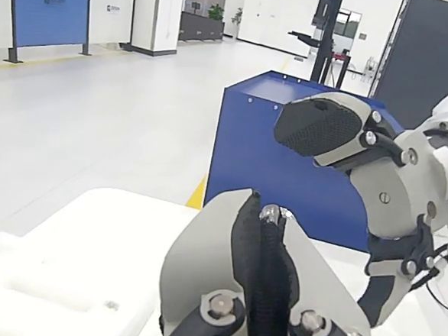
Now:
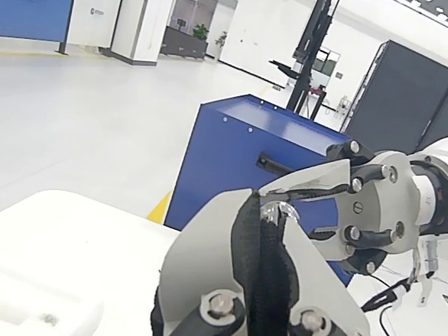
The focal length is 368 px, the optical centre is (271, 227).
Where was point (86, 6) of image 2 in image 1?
[102, 4]
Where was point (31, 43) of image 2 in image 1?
[56, 49]
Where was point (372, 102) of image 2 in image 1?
[400, 61]
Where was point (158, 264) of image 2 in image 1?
hidden
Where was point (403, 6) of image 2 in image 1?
out of view
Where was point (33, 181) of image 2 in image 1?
[76, 182]
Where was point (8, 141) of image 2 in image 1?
[48, 147]
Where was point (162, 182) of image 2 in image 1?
[196, 169]
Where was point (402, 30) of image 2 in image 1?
out of view
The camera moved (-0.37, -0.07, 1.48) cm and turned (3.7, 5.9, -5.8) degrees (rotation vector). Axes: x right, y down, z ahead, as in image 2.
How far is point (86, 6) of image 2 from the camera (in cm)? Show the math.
Match in image 1: (102, 4)
Lens distortion: too large to triangulate
Estimated depth ~ 474.1 cm
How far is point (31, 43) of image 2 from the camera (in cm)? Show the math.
Match in image 1: (56, 49)
Lens distortion: too large to triangulate
Estimated depth ~ 450.6 cm
